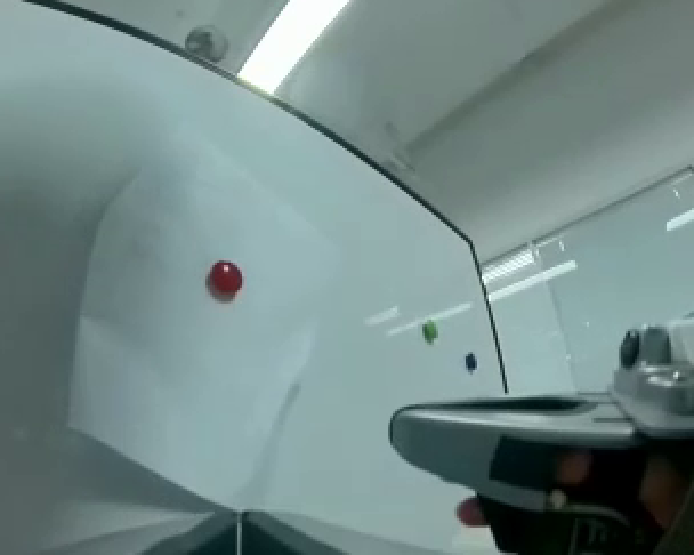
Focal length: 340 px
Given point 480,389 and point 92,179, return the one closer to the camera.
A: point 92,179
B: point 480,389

A

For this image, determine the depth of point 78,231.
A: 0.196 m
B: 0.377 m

A

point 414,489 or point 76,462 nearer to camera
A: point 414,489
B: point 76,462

B

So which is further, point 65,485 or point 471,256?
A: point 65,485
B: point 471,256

B

